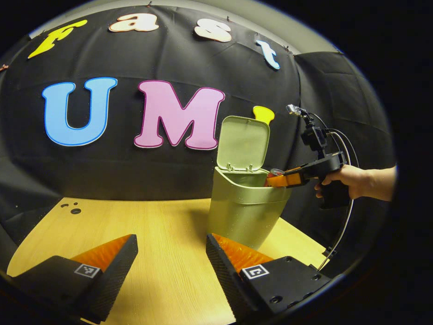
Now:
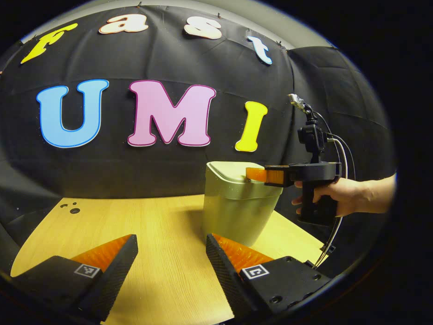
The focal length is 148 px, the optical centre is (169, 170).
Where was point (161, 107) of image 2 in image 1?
[170, 109]
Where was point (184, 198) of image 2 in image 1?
[188, 202]
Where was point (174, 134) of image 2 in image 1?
[182, 137]
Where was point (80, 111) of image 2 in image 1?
[86, 109]
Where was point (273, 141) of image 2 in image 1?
[278, 147]
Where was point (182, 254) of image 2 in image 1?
[185, 258]
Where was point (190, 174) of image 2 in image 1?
[196, 178]
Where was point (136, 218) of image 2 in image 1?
[139, 220]
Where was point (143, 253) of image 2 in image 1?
[145, 254]
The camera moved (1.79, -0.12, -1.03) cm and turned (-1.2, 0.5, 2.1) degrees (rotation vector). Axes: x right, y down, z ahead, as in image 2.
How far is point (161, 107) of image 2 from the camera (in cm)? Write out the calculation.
In image 1: (170, 109)
Lens distortion: too large to triangulate
Depth by eye: about 51.4 cm
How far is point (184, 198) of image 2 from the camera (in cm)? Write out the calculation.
In image 1: (188, 202)
Lens distortion: too large to triangulate
Depth by eye: about 76.4 cm
